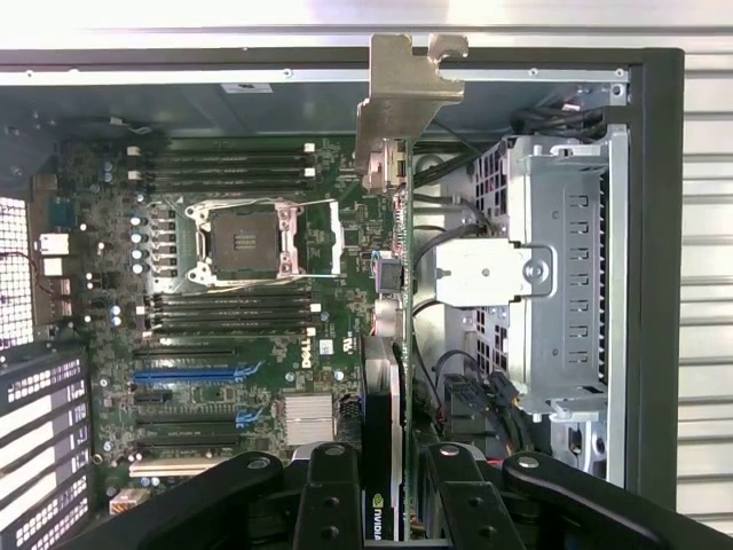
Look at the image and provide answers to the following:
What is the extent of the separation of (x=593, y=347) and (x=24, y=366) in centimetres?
41.7

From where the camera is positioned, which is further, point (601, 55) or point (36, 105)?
point (36, 105)

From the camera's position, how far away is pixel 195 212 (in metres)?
0.39

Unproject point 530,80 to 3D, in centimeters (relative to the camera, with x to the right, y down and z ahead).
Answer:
(9.3, -11.2, 25.2)

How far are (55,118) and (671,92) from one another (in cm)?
40.7

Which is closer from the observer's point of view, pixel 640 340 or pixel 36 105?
pixel 640 340

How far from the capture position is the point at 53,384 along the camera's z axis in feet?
1.14

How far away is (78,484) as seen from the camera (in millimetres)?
377

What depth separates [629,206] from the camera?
0.841 feet

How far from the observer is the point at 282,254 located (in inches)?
15.51

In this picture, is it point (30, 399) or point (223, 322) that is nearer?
point (30, 399)

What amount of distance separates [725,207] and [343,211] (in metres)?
0.34

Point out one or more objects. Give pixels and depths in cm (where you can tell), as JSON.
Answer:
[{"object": "processor socket", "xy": [246, 242], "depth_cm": 39.4}, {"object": "grey drive cage", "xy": [561, 264], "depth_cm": 32.6}, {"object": "motherboard", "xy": [263, 398], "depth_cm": 40.3}, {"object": "gpu", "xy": [395, 378]}]

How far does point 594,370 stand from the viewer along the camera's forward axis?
1.084ft

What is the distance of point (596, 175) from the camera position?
12.68 inches

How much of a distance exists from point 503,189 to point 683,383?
25.9cm

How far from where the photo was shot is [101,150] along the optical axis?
1.265 feet

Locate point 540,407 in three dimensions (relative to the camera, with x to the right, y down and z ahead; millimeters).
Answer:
(110, 80, 283)
